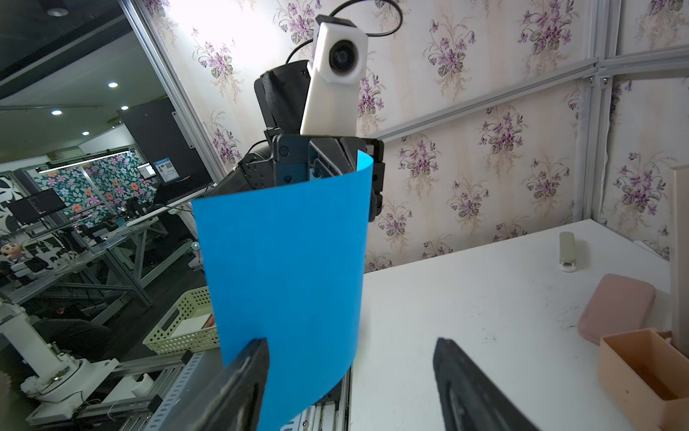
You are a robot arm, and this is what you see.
What planar move lines the claw up with the paper near x=283, y=238, no forward motion?
=> 2.4 cm left, then 4.1 cm up
Determine the axial distance between the fingertips and the paper near x=283, y=238.
=> 1.2 cm
